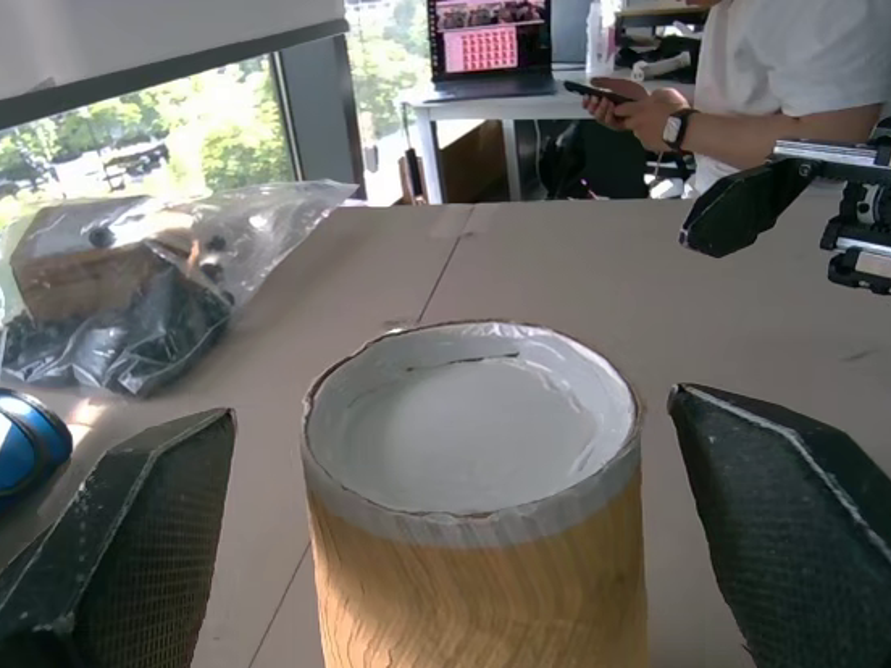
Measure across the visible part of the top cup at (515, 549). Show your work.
Real size ≈ 5.1 cm
Edge pixels: (315, 558), (644, 544)
Apparent size = √((644 - 315)² + (558 - 544)²) = 329 px
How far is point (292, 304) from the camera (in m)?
0.547
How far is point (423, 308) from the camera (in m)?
0.515
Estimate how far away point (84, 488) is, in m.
0.069
